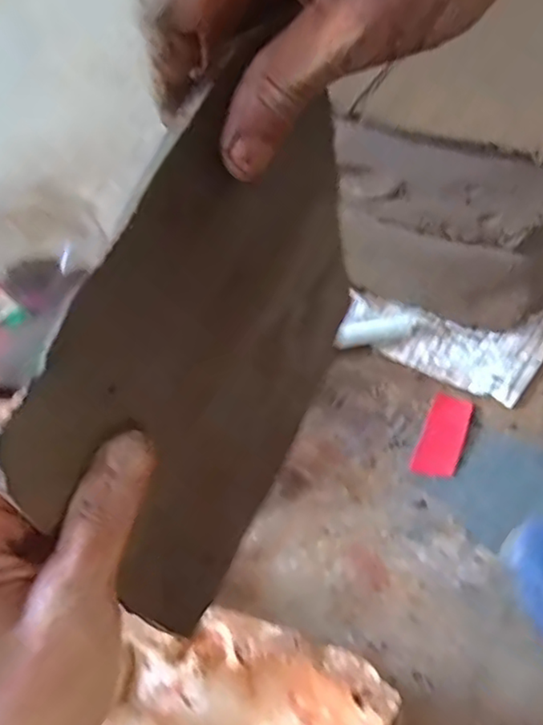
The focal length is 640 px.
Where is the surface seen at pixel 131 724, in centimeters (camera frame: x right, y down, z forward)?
(-10.9, 28.2, 48.7)

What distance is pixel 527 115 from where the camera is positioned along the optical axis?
2.016ft

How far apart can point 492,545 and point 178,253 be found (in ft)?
1.674

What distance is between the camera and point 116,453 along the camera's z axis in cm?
22.5

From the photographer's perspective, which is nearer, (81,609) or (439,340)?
(81,609)

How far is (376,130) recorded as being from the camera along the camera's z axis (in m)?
0.627

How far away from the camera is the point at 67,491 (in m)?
0.222

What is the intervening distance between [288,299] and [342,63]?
12.2 cm

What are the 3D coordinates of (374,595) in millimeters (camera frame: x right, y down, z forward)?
(96, 217, 582)

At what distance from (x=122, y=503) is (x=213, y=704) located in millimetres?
361

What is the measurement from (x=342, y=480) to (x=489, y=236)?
291 mm

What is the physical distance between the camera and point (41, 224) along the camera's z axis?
2.663 ft

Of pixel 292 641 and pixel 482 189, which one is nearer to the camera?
pixel 292 641

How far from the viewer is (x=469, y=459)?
0.675m

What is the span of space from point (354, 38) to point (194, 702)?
48.9cm

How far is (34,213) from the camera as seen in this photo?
80.5cm

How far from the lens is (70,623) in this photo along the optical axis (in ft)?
0.641

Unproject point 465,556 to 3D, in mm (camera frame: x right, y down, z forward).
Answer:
(188, 188, 606)

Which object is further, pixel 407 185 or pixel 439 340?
pixel 439 340

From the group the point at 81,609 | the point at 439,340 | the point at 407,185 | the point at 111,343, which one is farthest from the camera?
the point at 439,340

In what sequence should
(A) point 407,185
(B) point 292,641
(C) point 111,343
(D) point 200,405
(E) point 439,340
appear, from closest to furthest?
1. (C) point 111,343
2. (D) point 200,405
3. (B) point 292,641
4. (A) point 407,185
5. (E) point 439,340

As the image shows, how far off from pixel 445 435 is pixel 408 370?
9.7 centimetres

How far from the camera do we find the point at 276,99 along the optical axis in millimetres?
214
